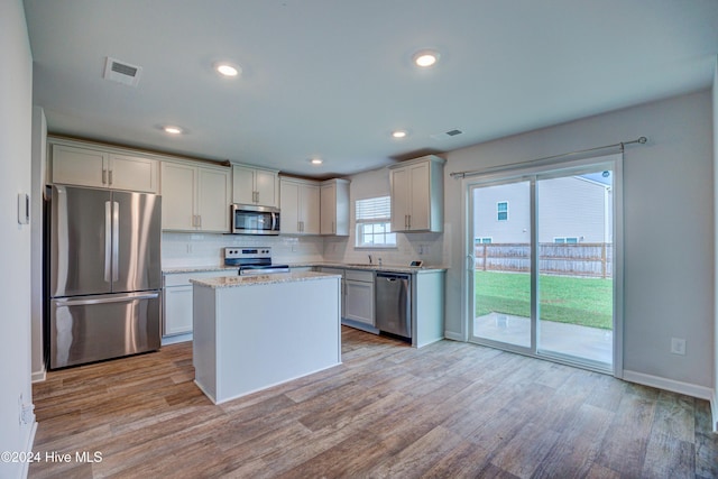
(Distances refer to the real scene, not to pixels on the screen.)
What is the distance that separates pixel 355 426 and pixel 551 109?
3053 mm

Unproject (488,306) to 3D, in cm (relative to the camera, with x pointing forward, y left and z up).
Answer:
(409, -156, -81)

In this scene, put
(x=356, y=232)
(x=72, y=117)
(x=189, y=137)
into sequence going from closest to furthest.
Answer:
1. (x=72, y=117)
2. (x=189, y=137)
3. (x=356, y=232)

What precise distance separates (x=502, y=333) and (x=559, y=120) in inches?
92.8

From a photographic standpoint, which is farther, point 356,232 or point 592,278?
point 356,232

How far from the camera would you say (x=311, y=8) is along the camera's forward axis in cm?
174

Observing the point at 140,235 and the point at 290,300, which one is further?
the point at 140,235

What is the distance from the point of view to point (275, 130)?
357 centimetres

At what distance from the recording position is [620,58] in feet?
7.23

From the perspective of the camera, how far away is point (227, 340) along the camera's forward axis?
8.64 feet

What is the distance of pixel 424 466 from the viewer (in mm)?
1872

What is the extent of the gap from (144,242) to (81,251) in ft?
1.79

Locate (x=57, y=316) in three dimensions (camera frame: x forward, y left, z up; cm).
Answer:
(326, 289, -74)

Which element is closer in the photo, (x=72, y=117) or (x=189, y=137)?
(x=72, y=117)

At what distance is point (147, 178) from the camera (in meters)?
4.15

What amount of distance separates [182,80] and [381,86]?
4.84 ft

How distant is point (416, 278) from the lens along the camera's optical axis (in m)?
4.00

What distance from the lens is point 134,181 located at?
159 inches

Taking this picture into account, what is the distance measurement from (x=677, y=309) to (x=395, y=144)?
120 inches

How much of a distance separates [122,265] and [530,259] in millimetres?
4352

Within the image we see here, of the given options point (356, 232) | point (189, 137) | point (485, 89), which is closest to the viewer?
point (485, 89)

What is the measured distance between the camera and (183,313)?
4.14 metres

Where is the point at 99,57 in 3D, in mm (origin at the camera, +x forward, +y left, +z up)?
(2203, 1688, 1181)
